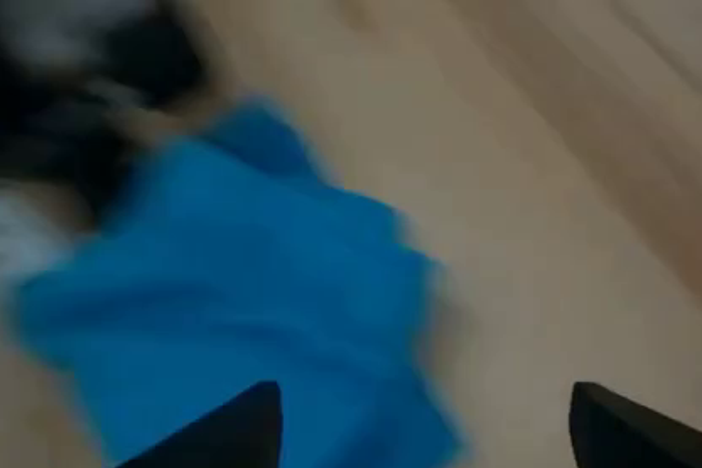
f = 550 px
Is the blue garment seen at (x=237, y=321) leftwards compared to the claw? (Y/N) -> Y
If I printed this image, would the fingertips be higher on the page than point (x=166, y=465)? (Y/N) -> Y
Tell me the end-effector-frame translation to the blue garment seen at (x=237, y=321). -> 6.3 centimetres left, 2.3 centimetres down, 9.8 centimetres forward
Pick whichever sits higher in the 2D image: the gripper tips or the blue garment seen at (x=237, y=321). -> the blue garment seen at (x=237, y=321)
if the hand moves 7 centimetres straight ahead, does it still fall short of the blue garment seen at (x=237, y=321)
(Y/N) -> Y
